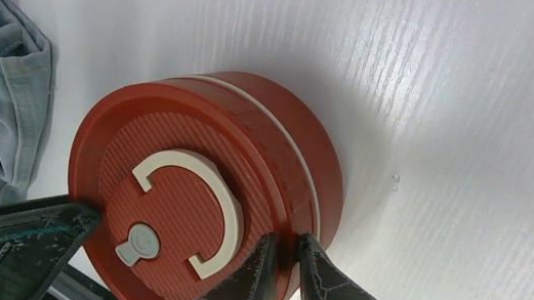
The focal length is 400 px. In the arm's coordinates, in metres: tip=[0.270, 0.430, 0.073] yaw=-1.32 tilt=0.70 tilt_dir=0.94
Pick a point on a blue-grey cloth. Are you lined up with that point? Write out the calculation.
Blue-grey cloth: pixel (6, 49)
Where the gripper would land, going straight down: (314, 216)
Gap right in the image ≈ -0.223 m
Gap up in the image ≈ 0.064 m
Image right, in the arm's axes = (cos(yaw), sin(yaw)) = (cos(-1.32), sin(-1.32)) = (0.248, -0.969)
Image up, in the arm's axes = (-sin(yaw), cos(yaw)) = (0.969, 0.248)
Move = gap right * image right + gap up * image up = -0.223 * (0.248, -0.969) + 0.064 * (0.969, 0.248) = (0.007, 0.232) m
Goal = tip + move = (0.270, 0.430) + (0.007, 0.232) = (0.277, 0.662) m
Distance to move = sqrt(0.007^2 + 0.232^2) = 0.232 m
Lined up (within 0.02 m)? 0.232 >= 0.02, so no
